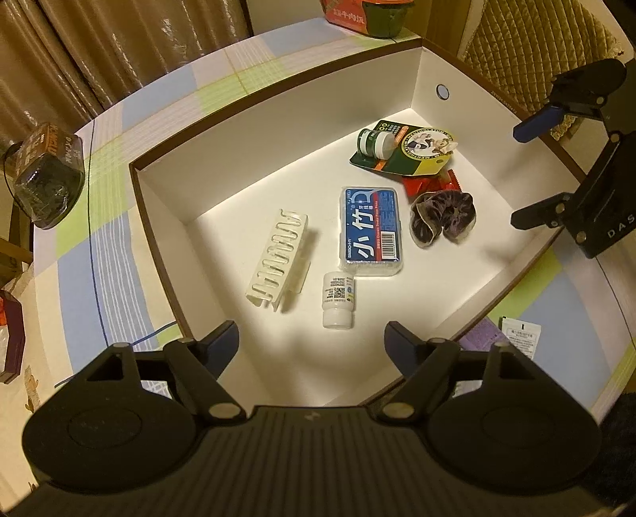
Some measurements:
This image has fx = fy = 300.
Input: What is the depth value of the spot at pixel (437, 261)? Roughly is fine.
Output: About 11 inches
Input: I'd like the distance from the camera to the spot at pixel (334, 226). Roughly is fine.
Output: About 12 inches
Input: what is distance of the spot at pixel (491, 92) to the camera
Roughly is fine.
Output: About 9 inches
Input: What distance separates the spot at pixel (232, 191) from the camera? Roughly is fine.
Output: About 12 inches
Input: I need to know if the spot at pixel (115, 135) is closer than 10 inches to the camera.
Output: No
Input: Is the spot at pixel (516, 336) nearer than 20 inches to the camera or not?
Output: Yes
